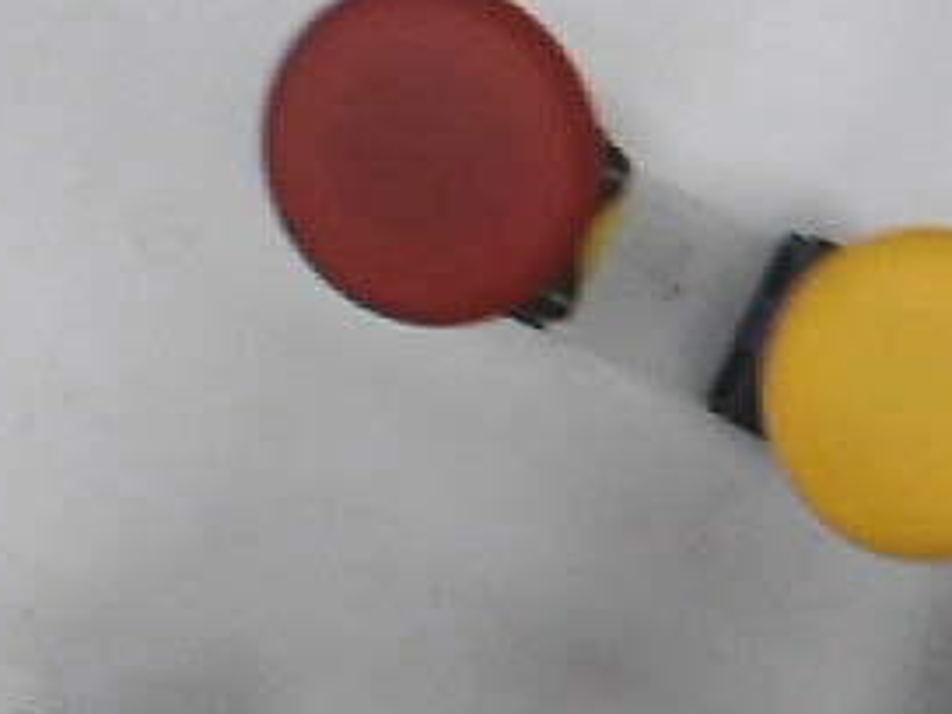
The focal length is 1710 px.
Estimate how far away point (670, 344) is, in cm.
27.3
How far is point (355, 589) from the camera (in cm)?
27.5
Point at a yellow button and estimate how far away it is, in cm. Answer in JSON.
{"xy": [925, 397], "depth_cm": 20.0}
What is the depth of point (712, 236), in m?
0.271
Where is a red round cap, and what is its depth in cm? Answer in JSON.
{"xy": [435, 138], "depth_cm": 19.5}
